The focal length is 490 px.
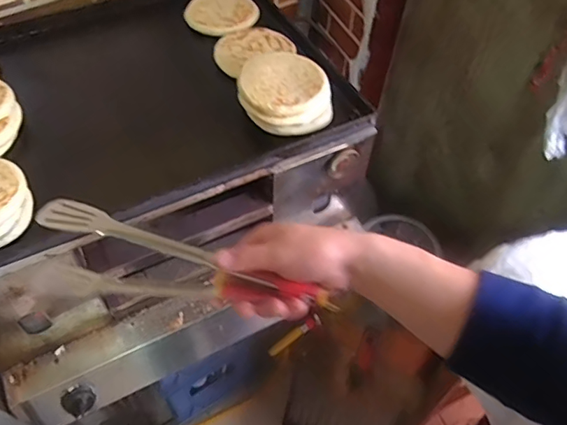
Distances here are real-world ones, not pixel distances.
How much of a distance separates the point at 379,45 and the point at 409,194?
385mm

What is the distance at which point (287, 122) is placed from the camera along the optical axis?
73.8 centimetres

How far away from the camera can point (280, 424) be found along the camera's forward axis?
151.0cm

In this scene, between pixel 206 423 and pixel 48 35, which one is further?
pixel 206 423

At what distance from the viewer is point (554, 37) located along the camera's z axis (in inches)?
31.13

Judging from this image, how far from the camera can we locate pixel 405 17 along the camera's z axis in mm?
1091

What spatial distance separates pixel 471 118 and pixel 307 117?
1.500ft

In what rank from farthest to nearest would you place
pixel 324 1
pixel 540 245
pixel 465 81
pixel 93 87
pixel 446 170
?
1. pixel 324 1
2. pixel 446 170
3. pixel 465 81
4. pixel 93 87
5. pixel 540 245

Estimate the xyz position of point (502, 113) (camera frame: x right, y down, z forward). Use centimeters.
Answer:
(41.7, -18.9, 94.0)

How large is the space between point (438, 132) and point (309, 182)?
485mm

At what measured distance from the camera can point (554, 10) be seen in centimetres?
77.1

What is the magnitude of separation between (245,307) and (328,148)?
34.2cm

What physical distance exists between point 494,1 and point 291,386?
1141mm

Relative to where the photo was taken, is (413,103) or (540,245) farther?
(413,103)

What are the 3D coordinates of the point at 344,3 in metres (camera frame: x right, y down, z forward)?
(0.157, -0.540, 1.272)

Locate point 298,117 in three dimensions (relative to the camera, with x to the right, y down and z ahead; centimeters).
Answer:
(2.3, -14.2, 73.3)

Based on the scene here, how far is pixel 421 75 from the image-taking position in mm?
1112

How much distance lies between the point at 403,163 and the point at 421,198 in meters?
0.106

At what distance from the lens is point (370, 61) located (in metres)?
1.267

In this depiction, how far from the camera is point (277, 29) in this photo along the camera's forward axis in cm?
90.5

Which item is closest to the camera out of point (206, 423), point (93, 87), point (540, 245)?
point (540, 245)

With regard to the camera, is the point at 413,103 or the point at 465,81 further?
the point at 413,103

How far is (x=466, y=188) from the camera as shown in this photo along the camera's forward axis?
3.652ft
